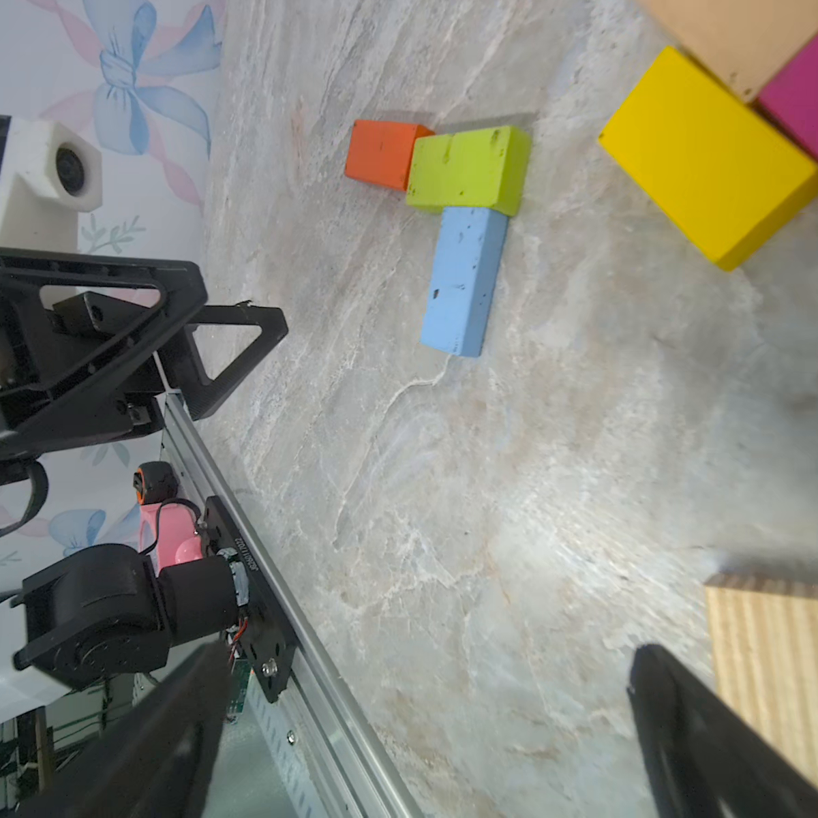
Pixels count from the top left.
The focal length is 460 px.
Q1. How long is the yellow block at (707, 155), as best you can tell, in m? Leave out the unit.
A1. 0.063

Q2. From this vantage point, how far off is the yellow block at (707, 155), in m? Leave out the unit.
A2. 0.136

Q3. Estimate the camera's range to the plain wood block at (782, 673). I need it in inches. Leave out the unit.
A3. 4.9

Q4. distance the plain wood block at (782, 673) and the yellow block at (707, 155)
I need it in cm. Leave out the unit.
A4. 13.9

